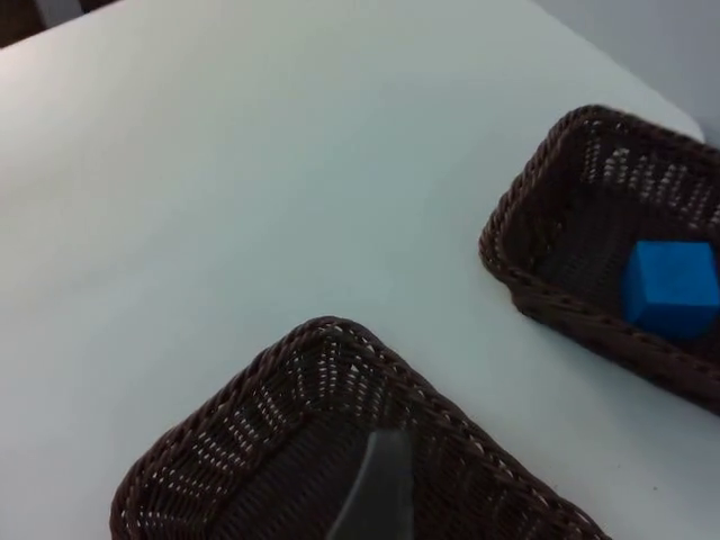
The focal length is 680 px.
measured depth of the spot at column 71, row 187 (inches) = 23.6
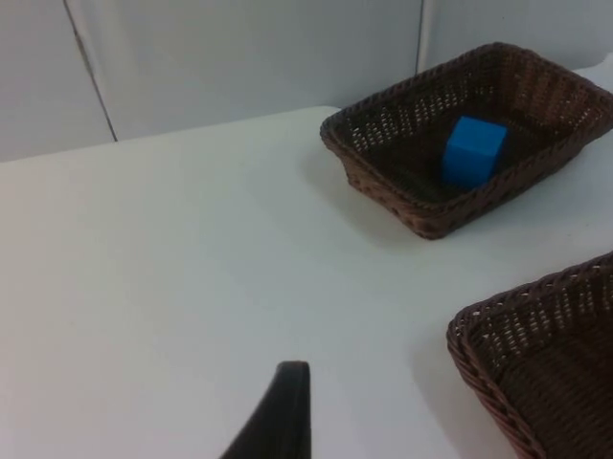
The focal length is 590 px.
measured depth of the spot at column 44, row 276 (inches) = 23.4
